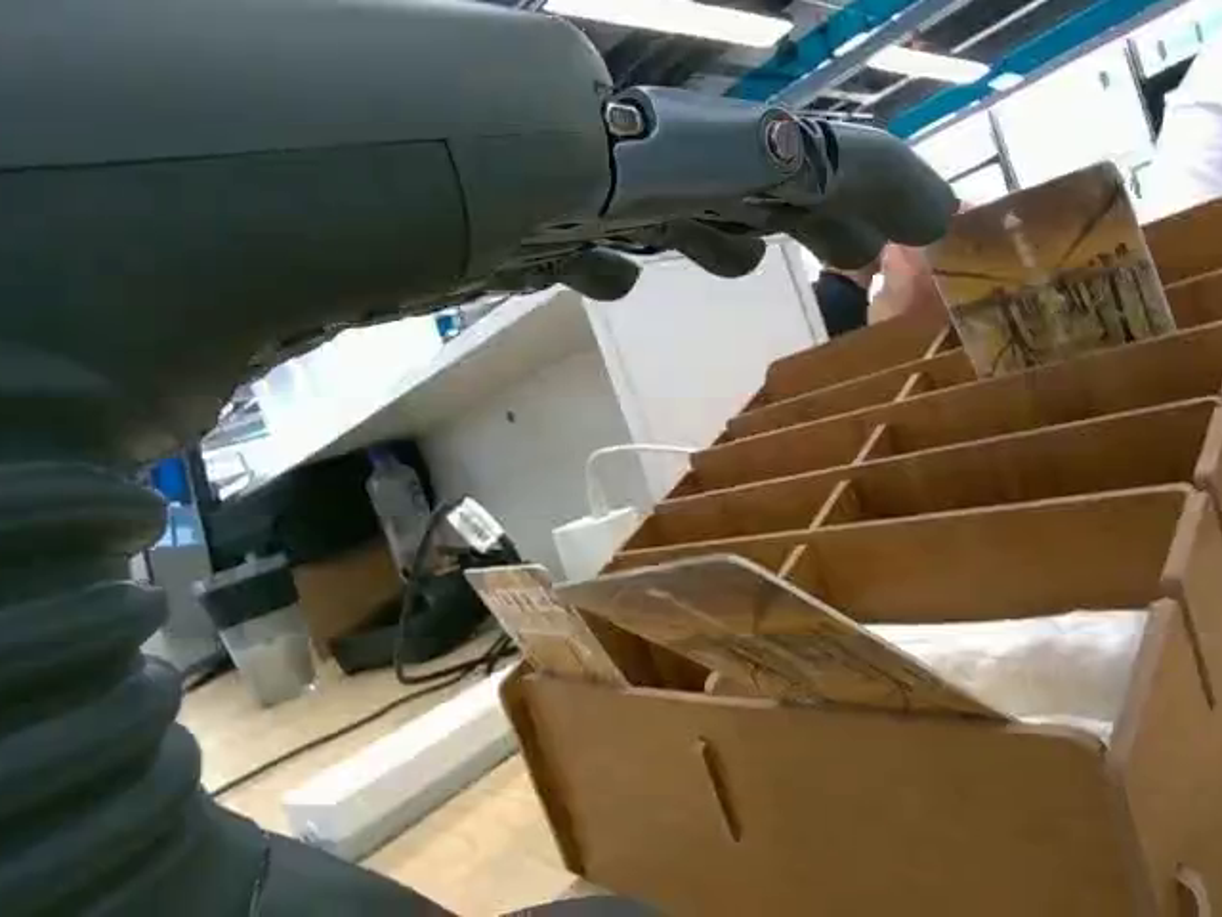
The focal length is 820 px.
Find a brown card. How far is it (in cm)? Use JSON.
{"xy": [1043, 262], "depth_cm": 20.1}
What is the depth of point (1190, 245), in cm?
21.5
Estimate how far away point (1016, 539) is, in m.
0.177
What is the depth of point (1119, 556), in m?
0.163
